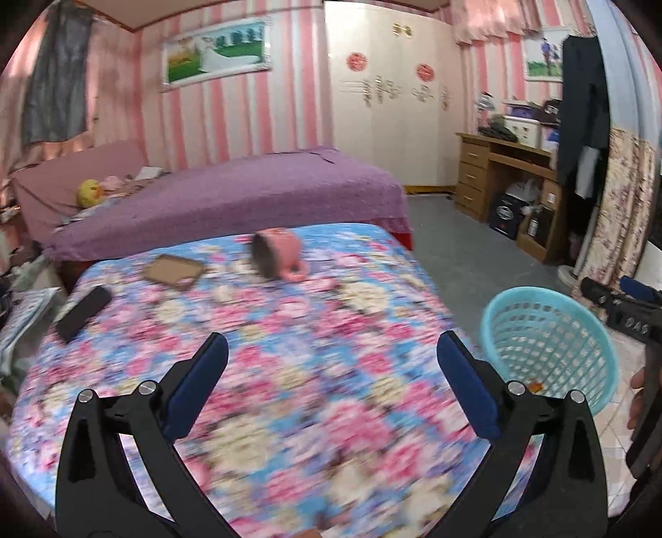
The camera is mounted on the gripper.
Input: How wide should I open the fingers to get around the pink mug near x=274, y=247 in metres? Use a full sentence.
Output: Measured across, the pink mug near x=274, y=247 comes to 0.081 meters.
